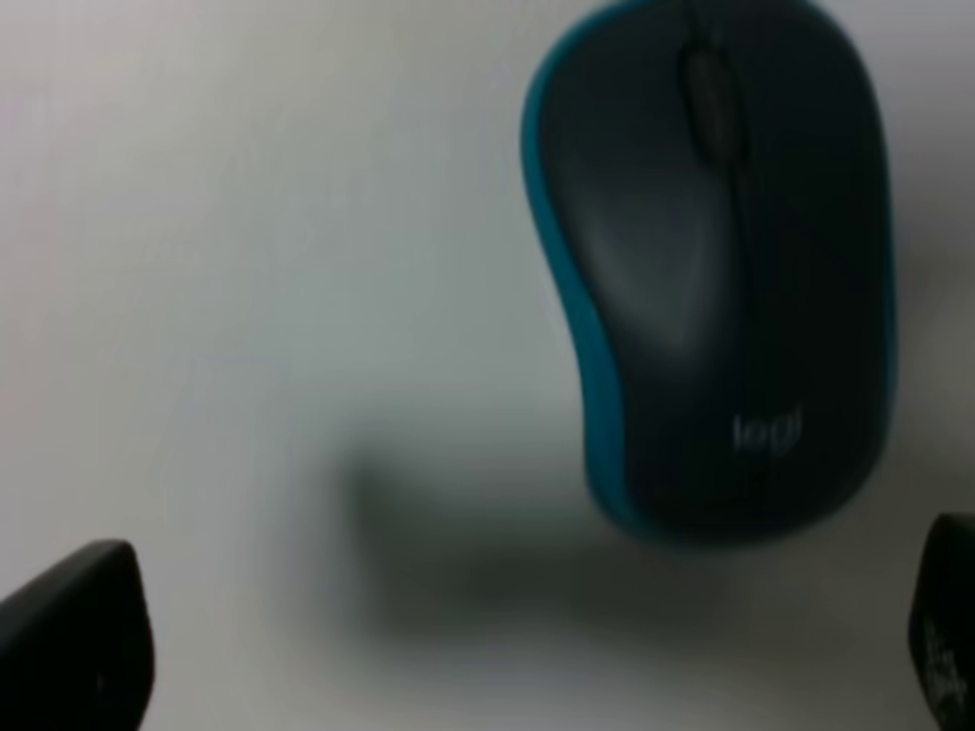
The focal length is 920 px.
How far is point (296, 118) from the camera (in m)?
0.173
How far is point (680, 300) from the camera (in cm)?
14.8
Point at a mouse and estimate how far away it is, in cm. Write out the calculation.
Position in the image: (718, 259)
Endpoints: (560, 297), (891, 231)
Size in pixels = sqrt((891 - 560)**2 + (297 - 231)**2) = 338 px
Real size ~ 5.4 cm
Depth = focal length * real size / size in pixels = 920 * 5.4 / 338 = 14.7 cm
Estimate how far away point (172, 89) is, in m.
0.171
